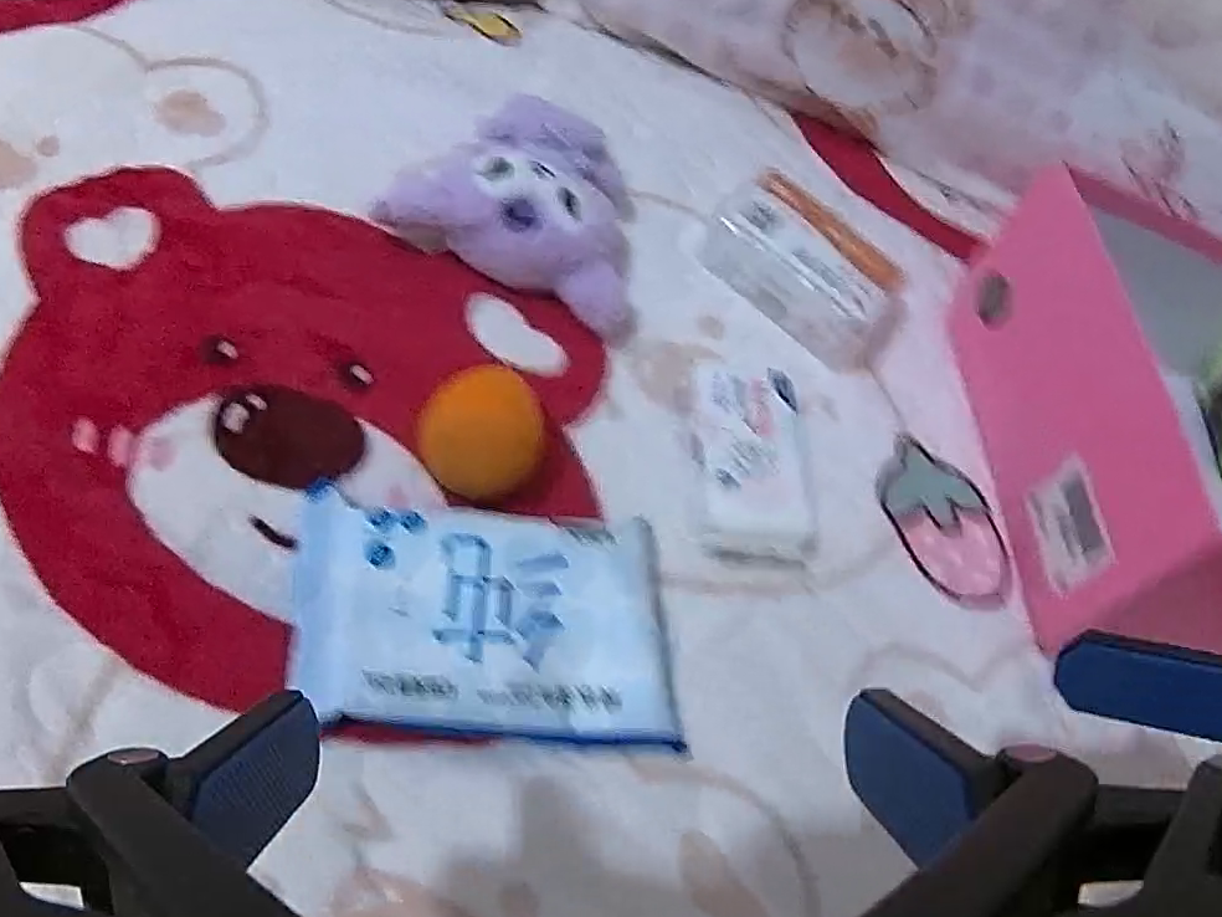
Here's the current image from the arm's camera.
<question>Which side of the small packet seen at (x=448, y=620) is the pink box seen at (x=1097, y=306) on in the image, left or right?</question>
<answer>right</answer>
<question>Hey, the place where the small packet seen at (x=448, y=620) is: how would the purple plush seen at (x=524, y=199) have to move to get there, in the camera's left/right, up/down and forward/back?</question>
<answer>left 1.8 cm, down 15.3 cm, back 8.2 cm</answer>
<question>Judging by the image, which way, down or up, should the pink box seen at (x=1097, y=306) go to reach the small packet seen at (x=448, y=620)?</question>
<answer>down</answer>
